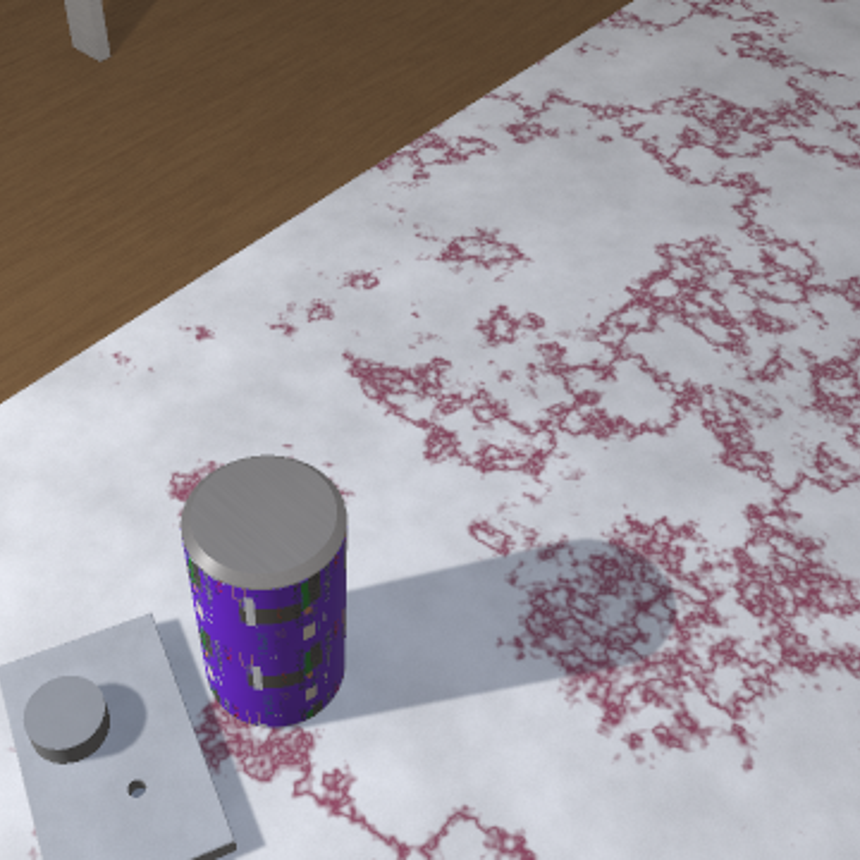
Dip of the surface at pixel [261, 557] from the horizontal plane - 0 deg
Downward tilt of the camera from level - 48 deg
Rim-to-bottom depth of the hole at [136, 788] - 0.4 inches
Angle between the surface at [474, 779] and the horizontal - 0 deg
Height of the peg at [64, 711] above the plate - 0.6 inches
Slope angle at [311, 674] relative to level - 90 deg
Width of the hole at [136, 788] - 0.3 inches
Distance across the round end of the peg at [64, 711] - 1.4 inches
